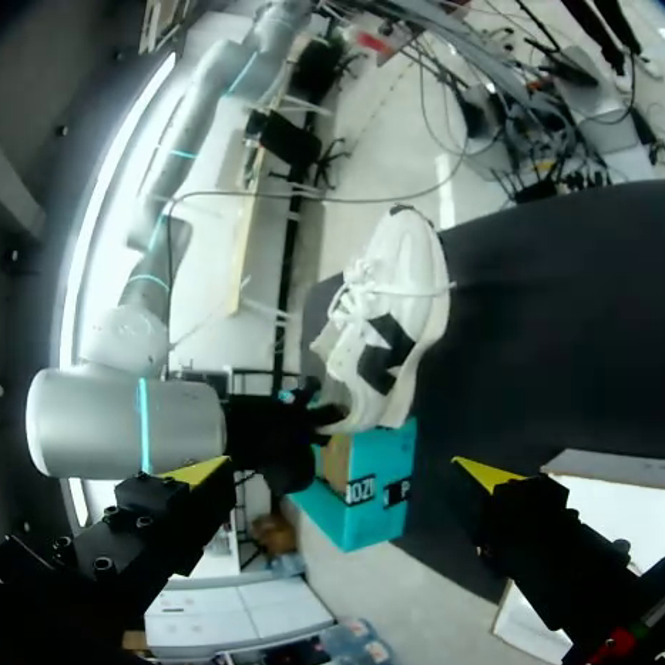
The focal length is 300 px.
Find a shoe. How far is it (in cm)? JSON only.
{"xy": [389, 312], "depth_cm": 30.9}
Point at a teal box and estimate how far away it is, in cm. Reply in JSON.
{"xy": [363, 519], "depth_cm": 52.3}
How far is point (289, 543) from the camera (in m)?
2.901
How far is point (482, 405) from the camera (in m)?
0.463
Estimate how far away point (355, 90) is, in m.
2.519
